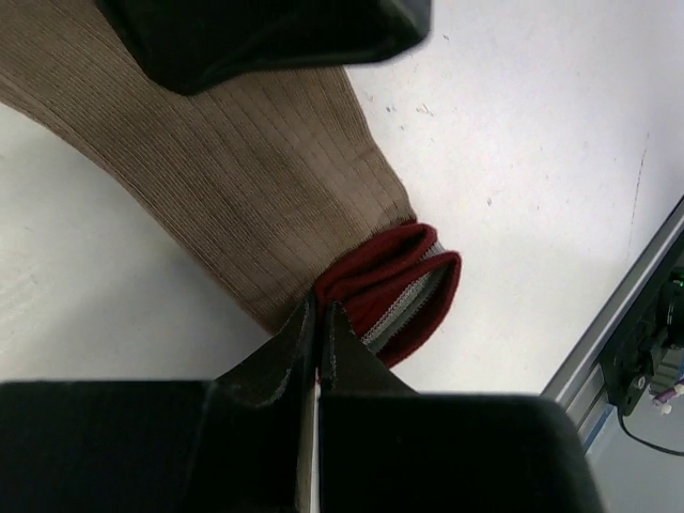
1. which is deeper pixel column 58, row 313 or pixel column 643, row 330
Pixel column 643, row 330
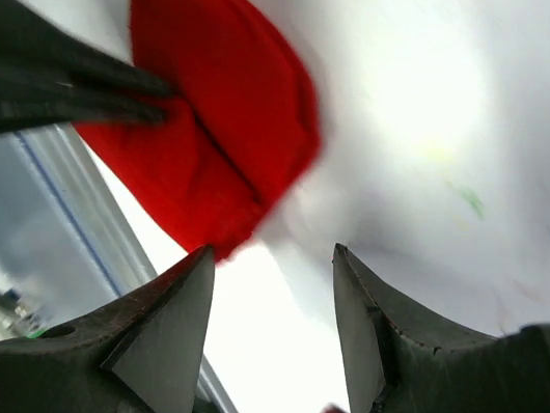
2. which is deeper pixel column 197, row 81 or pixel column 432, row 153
Pixel column 197, row 81
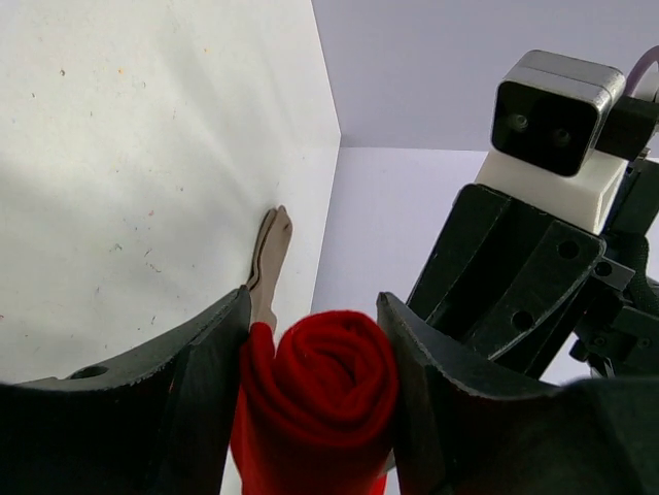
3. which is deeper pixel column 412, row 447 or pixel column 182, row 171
Pixel column 182, row 171
